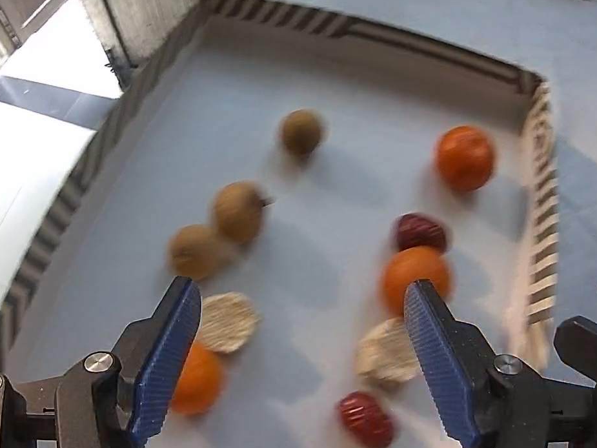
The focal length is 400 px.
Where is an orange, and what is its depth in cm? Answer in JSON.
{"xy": [415, 263], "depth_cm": 15.6}
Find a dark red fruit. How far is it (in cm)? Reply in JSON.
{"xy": [361, 414], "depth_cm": 14.1}
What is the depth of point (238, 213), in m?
0.17
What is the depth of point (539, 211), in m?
0.18
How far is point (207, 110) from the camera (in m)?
0.23
